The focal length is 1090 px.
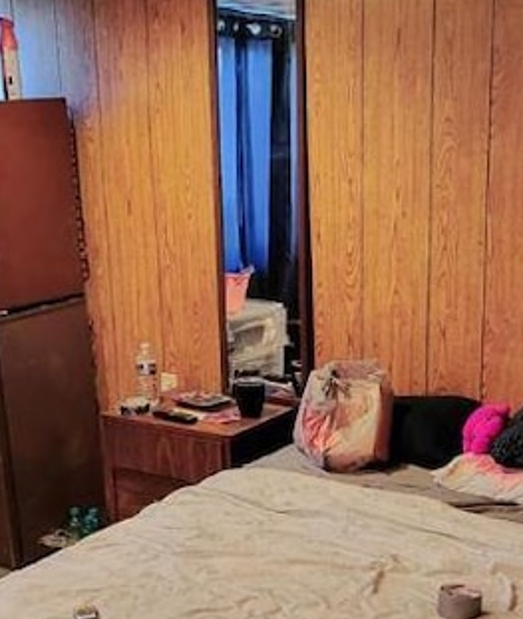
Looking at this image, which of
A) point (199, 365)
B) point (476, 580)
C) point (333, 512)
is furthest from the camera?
point (199, 365)

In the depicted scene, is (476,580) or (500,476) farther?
(500,476)

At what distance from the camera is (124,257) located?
420 cm

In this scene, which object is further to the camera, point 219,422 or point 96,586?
point 219,422

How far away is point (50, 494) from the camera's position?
417 centimetres

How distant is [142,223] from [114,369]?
61 centimetres

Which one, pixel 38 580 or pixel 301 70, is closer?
pixel 38 580

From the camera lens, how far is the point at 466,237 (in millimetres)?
3365

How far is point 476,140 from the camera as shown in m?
3.31

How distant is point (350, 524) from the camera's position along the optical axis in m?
2.82

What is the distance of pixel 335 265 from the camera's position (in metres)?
3.65

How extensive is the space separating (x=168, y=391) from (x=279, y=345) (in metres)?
0.53

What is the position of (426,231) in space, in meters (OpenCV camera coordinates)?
(0.51, -0.23, 3.44)

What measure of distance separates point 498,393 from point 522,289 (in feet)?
1.08

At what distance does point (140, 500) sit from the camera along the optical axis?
3.86 metres

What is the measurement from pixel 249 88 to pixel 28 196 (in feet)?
3.02

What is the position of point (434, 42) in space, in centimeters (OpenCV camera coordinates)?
(51, -78, 335)

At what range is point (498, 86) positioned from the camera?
3.26m

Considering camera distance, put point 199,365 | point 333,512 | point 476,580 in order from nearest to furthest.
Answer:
1. point 476,580
2. point 333,512
3. point 199,365

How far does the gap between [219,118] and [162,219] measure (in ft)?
1.46

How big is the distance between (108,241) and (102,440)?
761mm

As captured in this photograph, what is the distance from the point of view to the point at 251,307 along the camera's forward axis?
12.7ft

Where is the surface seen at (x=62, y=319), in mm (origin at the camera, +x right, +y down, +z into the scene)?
(-762, 44, 4211)
